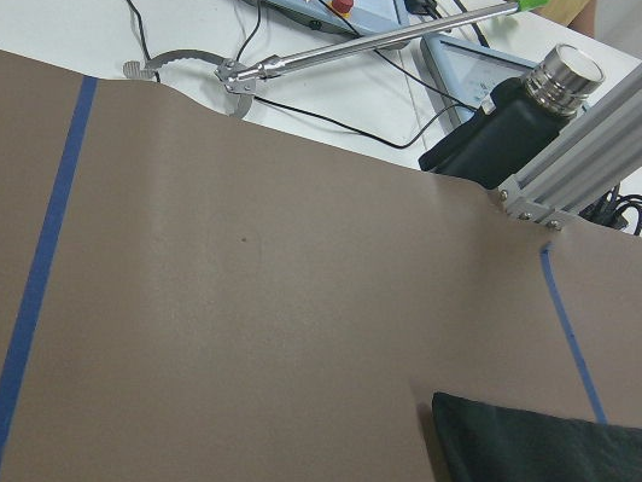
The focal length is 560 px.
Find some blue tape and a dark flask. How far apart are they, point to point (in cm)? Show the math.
Blue tape: pixel (5, 401), depth ≈ 26.6 cm
Dark flask: pixel (523, 116), depth ≈ 47.8 cm
Difference in the image plane ≈ 38.7 cm
Depth difference = 47.8 − 26.6 = 21.2 cm
Distance = √(difference in the image plane² + depth difference²) = √(38.7² + 21.2²) = 44.1 cm
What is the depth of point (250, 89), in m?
0.610
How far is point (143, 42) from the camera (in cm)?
62.4
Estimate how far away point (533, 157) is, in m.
0.489
